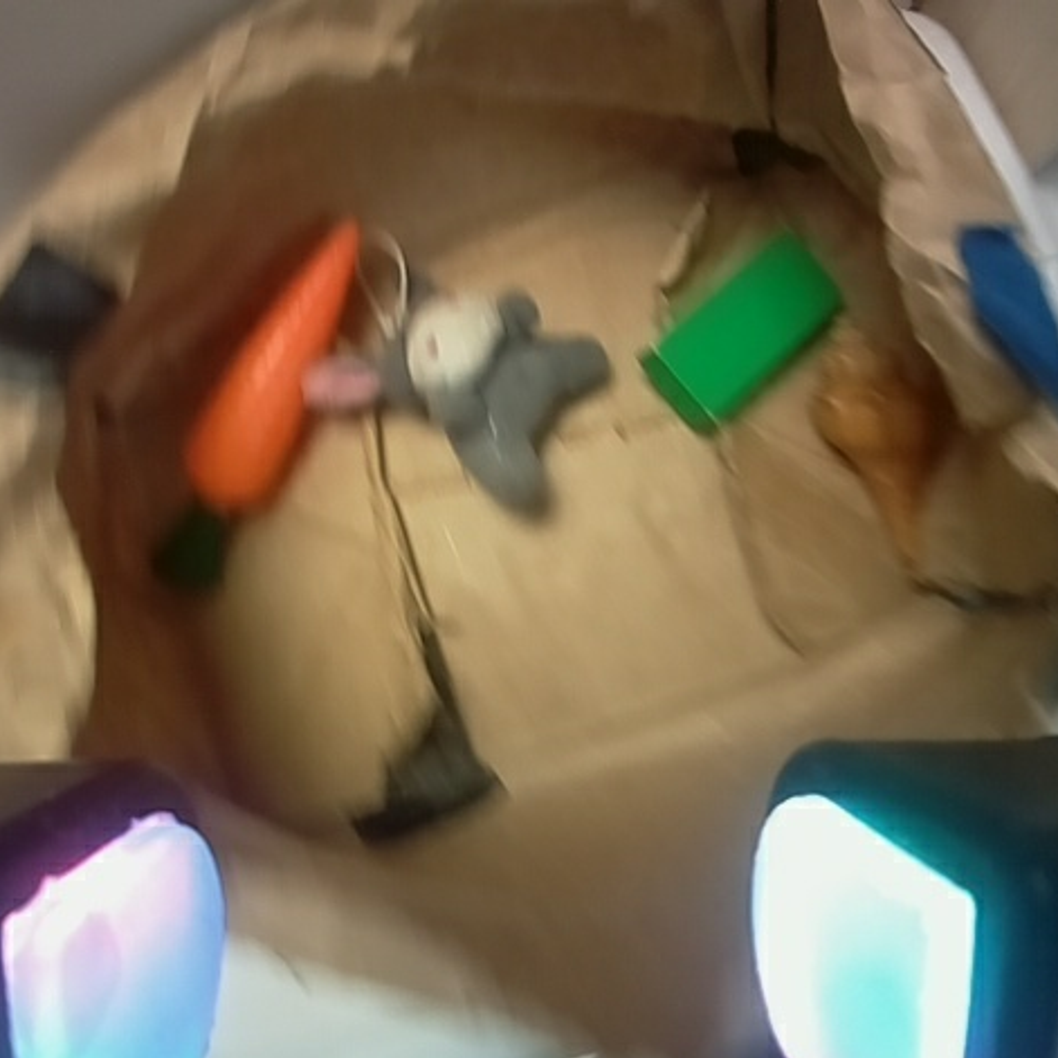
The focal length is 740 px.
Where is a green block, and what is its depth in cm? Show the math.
Position in the image: (776, 304)
Endpoints: (669, 401), (821, 267)
Size in pixels = sqrt((821 - 669)^2 + (401 - 267)^2) = 203 px
True size ≈ 6.3 cm
Depth = focal length * true size / size in pixels = 740 * 6.3 / 203 = 23.0 cm
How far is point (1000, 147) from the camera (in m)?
0.234
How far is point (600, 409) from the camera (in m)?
0.241
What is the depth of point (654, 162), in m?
0.244
